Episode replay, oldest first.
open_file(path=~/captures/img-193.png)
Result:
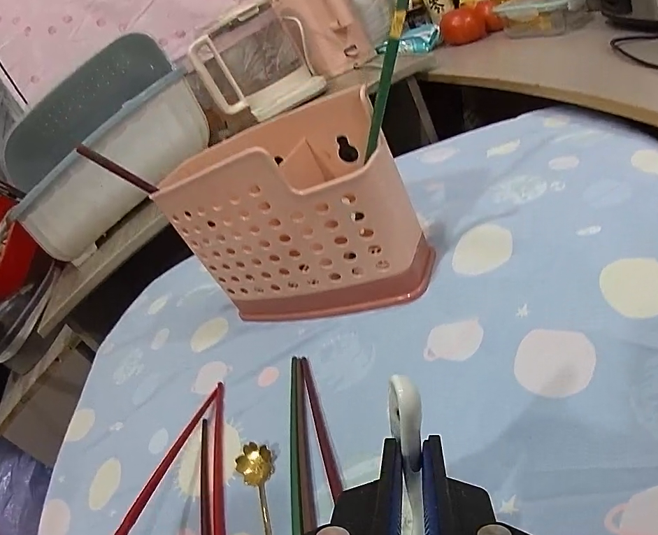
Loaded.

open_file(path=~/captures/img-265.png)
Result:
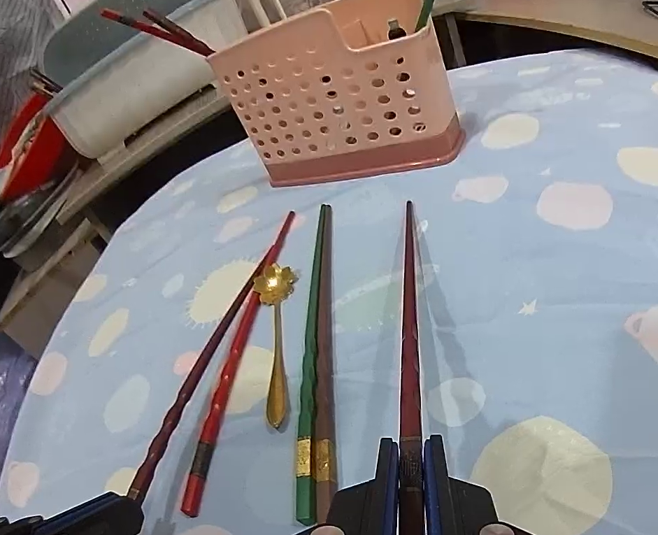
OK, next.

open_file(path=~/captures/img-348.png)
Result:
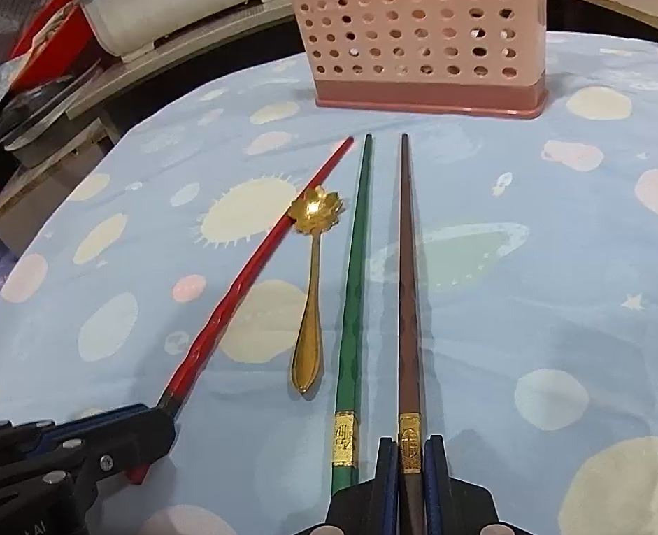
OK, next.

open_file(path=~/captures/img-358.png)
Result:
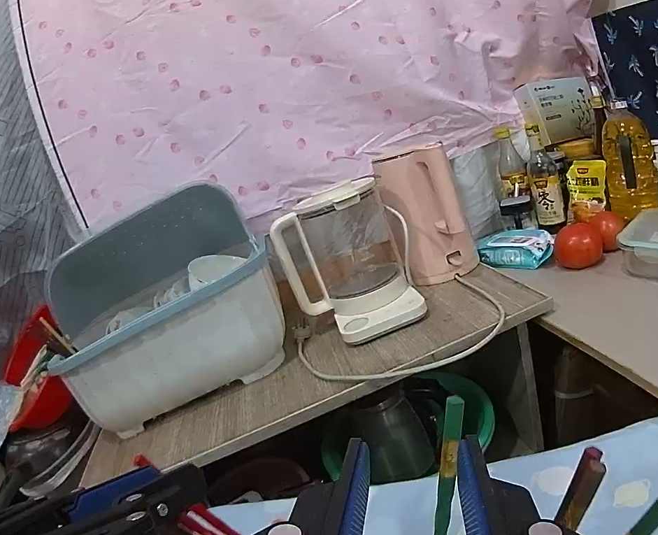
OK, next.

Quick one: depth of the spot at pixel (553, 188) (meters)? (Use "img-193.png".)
0.33
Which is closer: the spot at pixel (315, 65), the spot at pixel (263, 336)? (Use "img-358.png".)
spot at pixel (263, 336)
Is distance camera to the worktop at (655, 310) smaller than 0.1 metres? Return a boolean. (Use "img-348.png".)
False
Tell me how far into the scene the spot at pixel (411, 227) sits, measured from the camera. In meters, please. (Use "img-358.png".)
0.73
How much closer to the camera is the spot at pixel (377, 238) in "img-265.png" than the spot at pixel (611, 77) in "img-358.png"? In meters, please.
0.62
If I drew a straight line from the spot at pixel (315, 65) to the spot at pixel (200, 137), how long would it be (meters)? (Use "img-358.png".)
0.26
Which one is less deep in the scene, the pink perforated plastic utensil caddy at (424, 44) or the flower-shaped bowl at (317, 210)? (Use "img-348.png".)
flower-shaped bowl
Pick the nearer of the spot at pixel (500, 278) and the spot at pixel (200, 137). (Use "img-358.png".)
spot at pixel (500, 278)
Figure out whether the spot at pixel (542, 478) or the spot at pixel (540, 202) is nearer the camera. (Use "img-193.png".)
spot at pixel (542, 478)
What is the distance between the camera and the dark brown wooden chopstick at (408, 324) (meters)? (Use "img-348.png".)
0.16
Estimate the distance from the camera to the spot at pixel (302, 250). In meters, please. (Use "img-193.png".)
0.31
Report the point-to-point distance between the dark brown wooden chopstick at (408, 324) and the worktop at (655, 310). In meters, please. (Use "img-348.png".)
0.10
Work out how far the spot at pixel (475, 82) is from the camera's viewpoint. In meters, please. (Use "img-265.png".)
0.45
